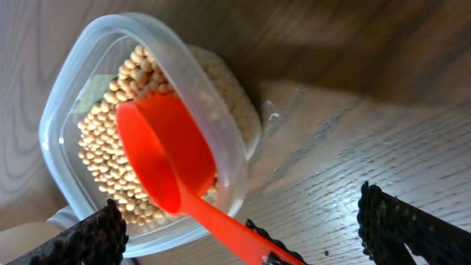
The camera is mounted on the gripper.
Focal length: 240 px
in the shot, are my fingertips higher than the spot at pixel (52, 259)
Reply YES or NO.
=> YES
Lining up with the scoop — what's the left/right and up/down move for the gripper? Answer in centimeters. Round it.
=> left: 3 and up: 2
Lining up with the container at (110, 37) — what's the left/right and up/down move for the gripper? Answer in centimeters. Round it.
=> left: 6 and up: 6
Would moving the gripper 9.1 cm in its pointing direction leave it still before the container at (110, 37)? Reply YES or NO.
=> NO
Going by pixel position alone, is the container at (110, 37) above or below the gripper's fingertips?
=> above
